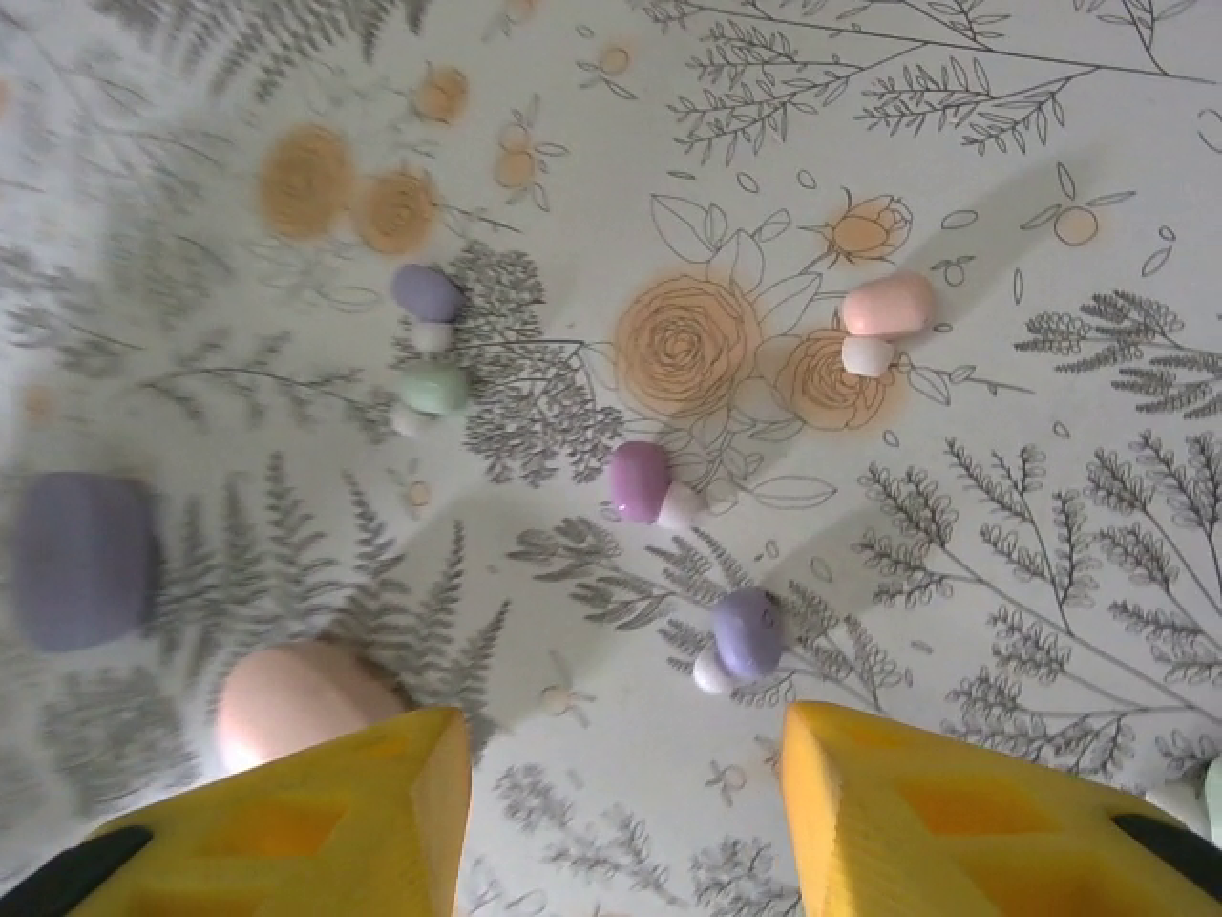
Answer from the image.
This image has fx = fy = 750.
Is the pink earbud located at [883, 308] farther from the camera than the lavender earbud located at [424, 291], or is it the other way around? I'd go with the lavender earbud.
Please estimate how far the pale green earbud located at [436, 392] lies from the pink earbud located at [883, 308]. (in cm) Looks like 12.2 centimeters.
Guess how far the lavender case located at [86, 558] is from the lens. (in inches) Estimated at 9.3 inches.
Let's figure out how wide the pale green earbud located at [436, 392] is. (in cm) 2.0 centimeters wide.
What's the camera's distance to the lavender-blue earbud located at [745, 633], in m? Close to 0.178 meters.
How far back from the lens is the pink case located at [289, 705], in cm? 20.4 centimeters.
